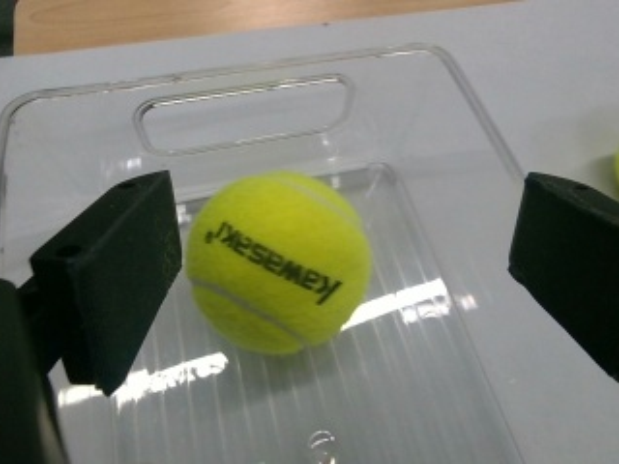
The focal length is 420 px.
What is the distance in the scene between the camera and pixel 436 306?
0.194 metres

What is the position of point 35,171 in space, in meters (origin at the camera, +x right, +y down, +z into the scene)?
(-0.137, -0.031, 0.213)

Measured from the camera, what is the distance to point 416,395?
17.4cm

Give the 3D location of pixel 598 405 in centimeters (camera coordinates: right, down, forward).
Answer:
(12.6, 7.5, 17.8)

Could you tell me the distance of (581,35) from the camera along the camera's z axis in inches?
11.84

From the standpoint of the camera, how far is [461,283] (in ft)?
0.658

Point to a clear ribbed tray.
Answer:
(62, 124)

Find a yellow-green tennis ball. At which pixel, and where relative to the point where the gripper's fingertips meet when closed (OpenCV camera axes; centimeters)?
[273,261], offset (-1.8, 1.4, 2.6)

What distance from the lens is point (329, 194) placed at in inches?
5.81

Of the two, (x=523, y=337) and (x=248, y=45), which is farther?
(x=248, y=45)

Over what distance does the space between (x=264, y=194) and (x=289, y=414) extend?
0.090 meters

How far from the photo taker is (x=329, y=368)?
0.177m

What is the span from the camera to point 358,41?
0.278 meters

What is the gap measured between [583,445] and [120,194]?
0.198 meters

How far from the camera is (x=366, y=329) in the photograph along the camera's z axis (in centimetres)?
18.6

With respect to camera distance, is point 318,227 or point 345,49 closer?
point 318,227

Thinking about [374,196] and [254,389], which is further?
[374,196]

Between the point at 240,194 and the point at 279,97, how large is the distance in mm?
126

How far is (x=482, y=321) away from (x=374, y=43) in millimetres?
191
